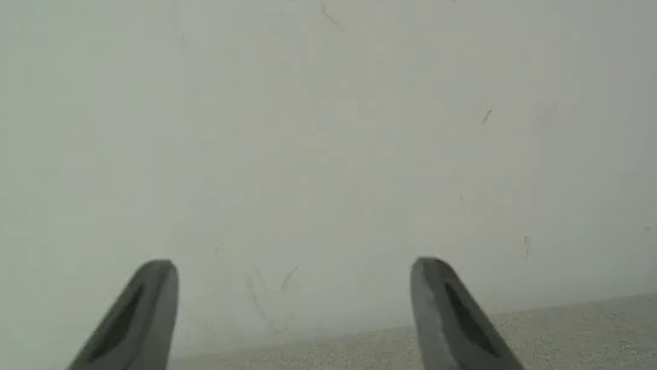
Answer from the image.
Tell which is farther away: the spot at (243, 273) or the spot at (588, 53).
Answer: the spot at (243, 273)
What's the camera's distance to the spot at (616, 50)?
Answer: 49.0 centimetres
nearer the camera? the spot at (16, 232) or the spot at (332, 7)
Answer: the spot at (332, 7)
